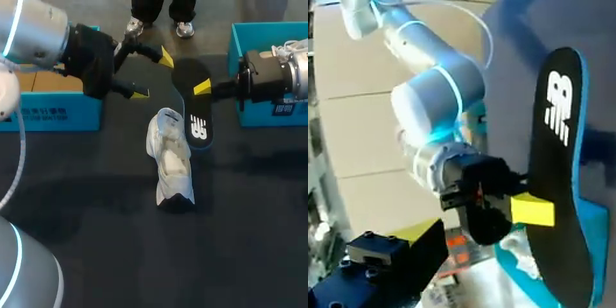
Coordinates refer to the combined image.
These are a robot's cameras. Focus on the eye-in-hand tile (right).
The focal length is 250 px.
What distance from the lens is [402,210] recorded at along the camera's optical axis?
2515 millimetres

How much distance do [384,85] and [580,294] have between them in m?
2.117

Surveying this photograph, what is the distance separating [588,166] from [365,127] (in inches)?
79.82

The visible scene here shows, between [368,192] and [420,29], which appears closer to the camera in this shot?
[420,29]

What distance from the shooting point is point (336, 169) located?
87.16 inches

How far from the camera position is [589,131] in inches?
18.53

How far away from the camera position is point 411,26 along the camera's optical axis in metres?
0.510

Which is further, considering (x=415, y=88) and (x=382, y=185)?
(x=382, y=185)

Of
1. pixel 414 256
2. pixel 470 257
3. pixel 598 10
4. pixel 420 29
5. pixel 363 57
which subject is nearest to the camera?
pixel 414 256

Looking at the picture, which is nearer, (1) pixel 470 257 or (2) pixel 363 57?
(2) pixel 363 57

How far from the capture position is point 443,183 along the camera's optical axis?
1.184ft

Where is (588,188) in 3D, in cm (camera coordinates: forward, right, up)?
(50.1, 28.0, -8.3)

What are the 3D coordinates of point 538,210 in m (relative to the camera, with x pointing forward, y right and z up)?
(0.203, 0.064, -0.050)

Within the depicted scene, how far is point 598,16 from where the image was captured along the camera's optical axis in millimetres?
380

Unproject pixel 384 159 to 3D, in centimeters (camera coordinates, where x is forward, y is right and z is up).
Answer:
(229.1, -75.0, -6.1)

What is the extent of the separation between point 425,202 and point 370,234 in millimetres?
2546

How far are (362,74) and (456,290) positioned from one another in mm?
6720

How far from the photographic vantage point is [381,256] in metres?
0.075

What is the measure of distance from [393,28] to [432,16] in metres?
1.584

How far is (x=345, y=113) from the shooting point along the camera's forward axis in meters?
2.031

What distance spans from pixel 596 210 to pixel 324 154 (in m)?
6.844

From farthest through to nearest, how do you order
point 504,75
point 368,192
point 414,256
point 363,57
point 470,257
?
point 470,257, point 368,192, point 363,57, point 504,75, point 414,256

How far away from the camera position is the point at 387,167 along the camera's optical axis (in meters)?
2.328
